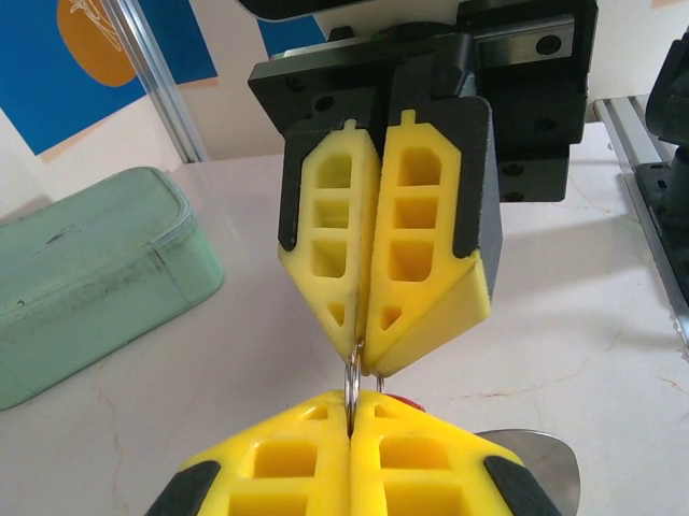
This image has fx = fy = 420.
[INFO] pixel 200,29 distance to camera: 71.7 cm
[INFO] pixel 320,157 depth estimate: 11.4 cm
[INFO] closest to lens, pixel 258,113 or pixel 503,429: pixel 503,429
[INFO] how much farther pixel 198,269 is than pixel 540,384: 14.6 cm
